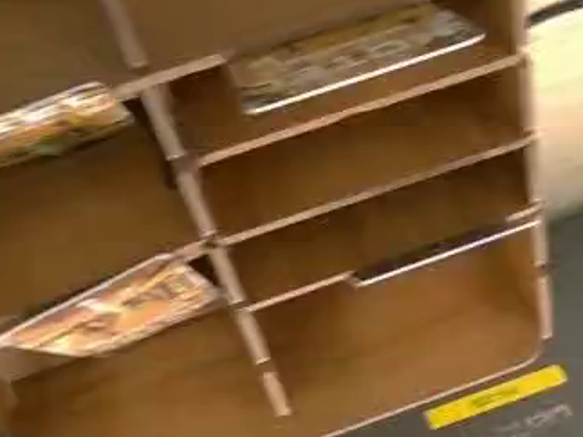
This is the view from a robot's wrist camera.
In the actual world, the spot at (222, 237) is how far from the spot at (33, 241)? [centimeters] Say it as you would aloud.
Six centimetres
In the actual world, the spot at (529, 275) is how far from the spot at (242, 432)? [centimeters] Say it as you would aloud.
Twelve centimetres
In the actual world, the spot at (82, 18) is how far from the spot at (416, 172)? [centimeters] Say it as you would aloud.
Ten centimetres
Find the distance between the spot at (82, 18) and the camera. [centimeters] Say it as you would aloud.
Twenty-two centimetres
Give me the range from the camera to the spot at (529, 275). [centimeters] Say it as you would aloud.
Twenty-seven centimetres
please estimate depth for the spot at (222, 237)
[centimeters] Say it as you would aloud.
Twenty-three centimetres
So is the spot at (416, 172) further from the camera than 30 centimetres, would you say?
No
From the camera, how far is the spot at (242, 432)? [centimeters] Say it as you would aloud.
Twenty-seven centimetres
